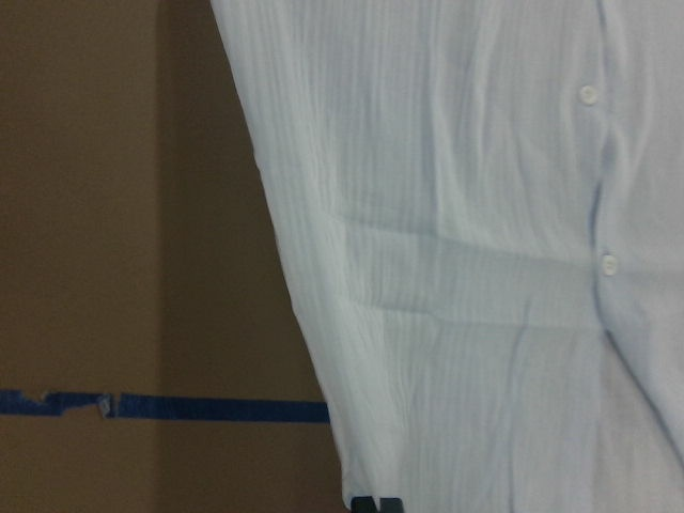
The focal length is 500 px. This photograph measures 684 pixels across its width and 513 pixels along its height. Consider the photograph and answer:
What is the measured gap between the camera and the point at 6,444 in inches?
7.80

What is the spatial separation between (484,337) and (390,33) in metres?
0.174

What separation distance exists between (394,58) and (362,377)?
17.8 centimetres

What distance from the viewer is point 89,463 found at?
8.17 inches

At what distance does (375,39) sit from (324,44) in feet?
0.098

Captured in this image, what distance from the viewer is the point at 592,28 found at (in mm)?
322

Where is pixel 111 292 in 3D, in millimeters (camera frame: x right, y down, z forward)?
(-101, 14, 217)

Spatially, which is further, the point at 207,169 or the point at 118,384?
the point at 207,169

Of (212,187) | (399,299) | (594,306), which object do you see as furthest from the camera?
(594,306)

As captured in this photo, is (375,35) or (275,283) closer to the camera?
(275,283)

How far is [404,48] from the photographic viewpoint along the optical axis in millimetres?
272

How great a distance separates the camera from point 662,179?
334 millimetres

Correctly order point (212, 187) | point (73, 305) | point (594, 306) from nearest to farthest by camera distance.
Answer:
point (73, 305)
point (212, 187)
point (594, 306)

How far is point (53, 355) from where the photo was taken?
20.7 cm

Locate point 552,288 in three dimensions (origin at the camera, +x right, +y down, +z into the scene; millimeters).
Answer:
(124, 17, 294)

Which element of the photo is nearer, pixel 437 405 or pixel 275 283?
pixel 275 283

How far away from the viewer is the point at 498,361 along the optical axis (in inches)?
10.90

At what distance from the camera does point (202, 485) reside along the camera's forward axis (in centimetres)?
22.1

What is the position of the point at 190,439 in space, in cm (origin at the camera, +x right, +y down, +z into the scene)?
(-6.8, 8.1, 22.2)

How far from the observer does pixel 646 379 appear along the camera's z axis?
31.2cm

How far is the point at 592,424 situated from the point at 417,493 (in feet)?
0.395

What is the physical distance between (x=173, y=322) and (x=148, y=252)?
0.033m

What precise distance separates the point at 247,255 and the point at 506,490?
0.189 meters
